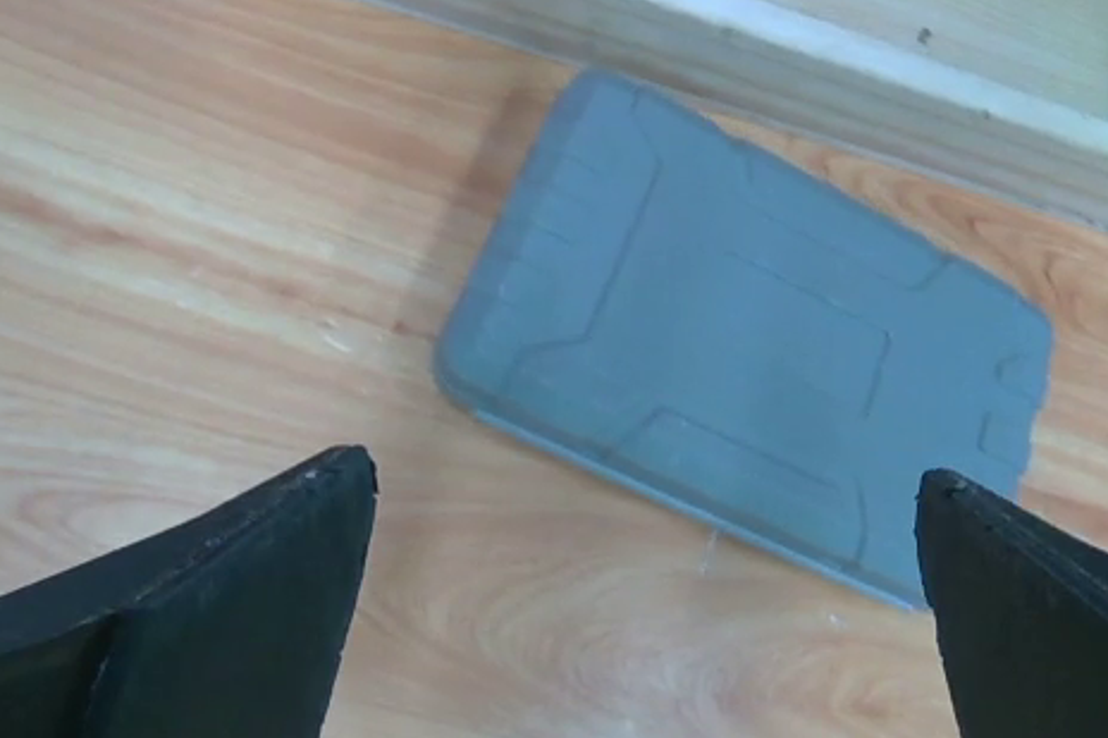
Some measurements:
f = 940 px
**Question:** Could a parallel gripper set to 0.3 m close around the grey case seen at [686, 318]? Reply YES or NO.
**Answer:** YES

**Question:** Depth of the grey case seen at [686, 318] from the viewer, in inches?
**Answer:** 11.5 in

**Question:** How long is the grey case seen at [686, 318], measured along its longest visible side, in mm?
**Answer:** 194 mm

